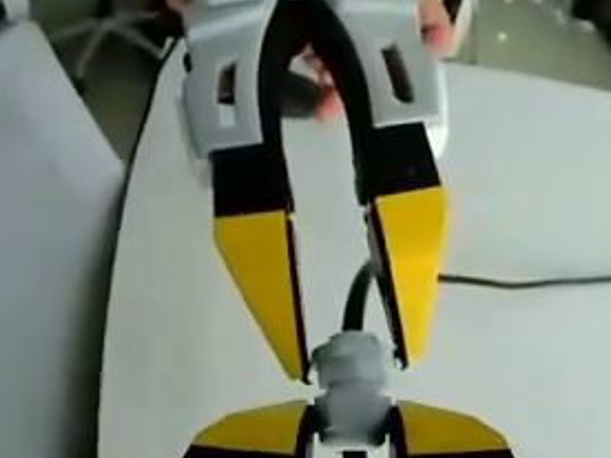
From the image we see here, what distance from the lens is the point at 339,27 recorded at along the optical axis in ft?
0.48

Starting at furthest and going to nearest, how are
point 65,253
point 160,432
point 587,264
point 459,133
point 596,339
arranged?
point 459,133 > point 587,264 > point 596,339 > point 65,253 > point 160,432

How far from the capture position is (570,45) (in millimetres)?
2671

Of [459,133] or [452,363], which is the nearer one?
[452,363]

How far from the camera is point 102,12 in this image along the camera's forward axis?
1.67 metres

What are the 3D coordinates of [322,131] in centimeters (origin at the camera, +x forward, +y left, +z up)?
(46.5, -1.7, 9.8)

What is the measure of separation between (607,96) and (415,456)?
2.635 feet

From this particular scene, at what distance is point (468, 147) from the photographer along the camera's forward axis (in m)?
0.49

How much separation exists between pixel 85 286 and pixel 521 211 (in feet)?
1.33

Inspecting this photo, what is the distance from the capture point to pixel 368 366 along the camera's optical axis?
112 mm

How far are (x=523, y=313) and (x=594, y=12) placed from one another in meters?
3.62

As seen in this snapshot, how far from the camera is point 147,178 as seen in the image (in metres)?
0.39

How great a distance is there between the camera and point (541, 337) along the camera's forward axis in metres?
0.35

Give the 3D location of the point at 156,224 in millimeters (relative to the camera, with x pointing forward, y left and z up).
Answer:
(362, 119, 2)

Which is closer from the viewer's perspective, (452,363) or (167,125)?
(452,363)

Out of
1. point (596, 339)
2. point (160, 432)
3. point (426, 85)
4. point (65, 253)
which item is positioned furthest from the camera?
point (596, 339)

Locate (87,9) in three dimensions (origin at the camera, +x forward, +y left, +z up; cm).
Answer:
(166.9, 94.2, 89.4)

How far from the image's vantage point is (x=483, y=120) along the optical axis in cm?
53.0

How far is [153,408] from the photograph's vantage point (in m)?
0.27

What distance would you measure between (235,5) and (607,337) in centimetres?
40.4

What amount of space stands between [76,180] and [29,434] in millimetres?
193

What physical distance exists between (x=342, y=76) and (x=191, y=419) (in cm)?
22.8

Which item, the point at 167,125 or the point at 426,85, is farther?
the point at 167,125
